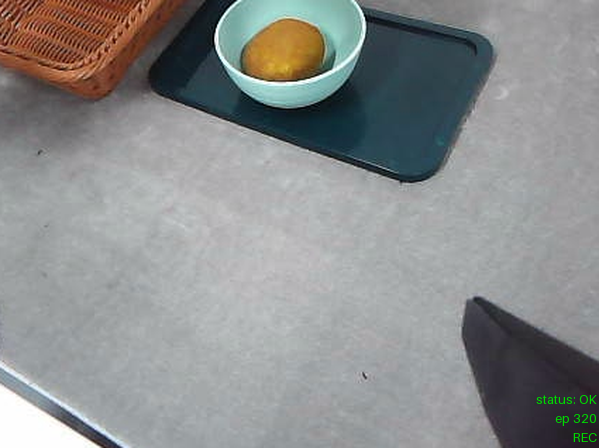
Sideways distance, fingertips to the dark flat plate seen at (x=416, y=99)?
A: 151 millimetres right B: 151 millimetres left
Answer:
A
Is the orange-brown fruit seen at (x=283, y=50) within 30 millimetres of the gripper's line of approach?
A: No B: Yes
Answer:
A
